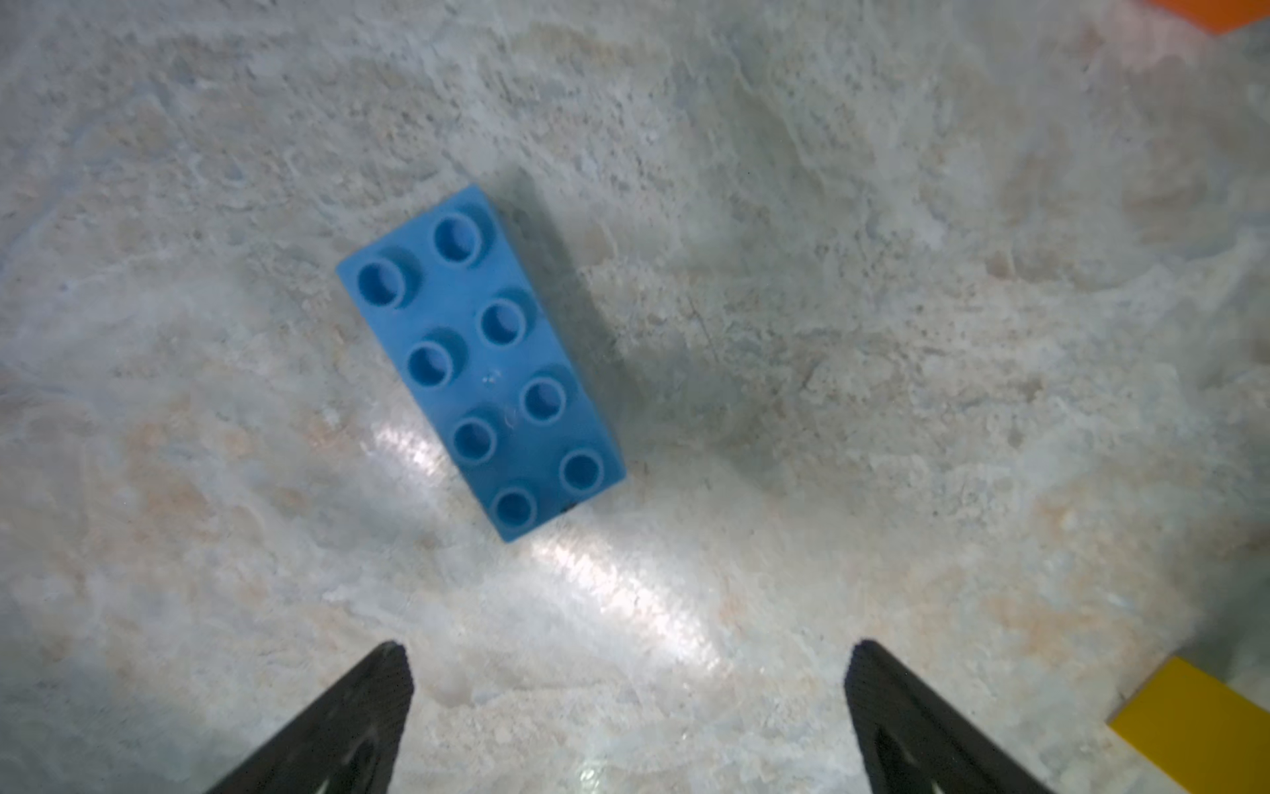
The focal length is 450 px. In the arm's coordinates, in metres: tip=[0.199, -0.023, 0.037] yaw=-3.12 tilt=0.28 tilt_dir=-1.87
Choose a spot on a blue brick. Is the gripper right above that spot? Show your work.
Blue brick: at (438, 288)
Spot straight below the gripper: (617, 570)
Offset right in the picture ≈ -0.036 m
Offset up in the picture ≈ 0.072 m
Picture right, in the arm's axes = (cos(yaw), sin(yaw)) = (cos(-3.12), sin(-3.12)) = (-1.000, -0.022)
Picture up, in the arm's axes = (-sin(yaw), cos(yaw)) = (0.022, -1.000)
Move = offset right · picture right + offset up · picture up = -0.036 · (-1.000, -0.022) + 0.072 · (0.022, -1.000) = (0.038, -0.071) m
Target = tip + move = (0.199, -0.023) + (0.038, -0.071) = (0.237, -0.094) m
Distance to move = √(0.038² + (-0.071)²) = 0.081 m
Lined up (within 0.02 m)? 0.081 ≥ 0.02, so no
